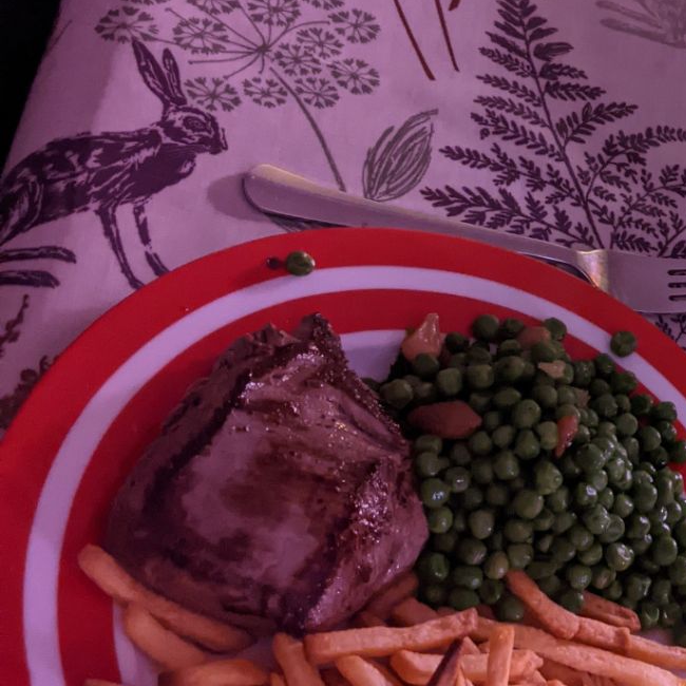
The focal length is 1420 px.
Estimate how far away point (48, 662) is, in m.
0.401
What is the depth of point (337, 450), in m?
0.445
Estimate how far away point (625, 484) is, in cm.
48.3
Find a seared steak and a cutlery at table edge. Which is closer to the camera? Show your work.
Seared steak: pixel (271, 491), depth ≈ 43.3 cm
Cutlery at table edge: pixel (585, 260), depth ≈ 54.9 cm
Compare the depths: 43.3 < 54.9
Closer: seared steak
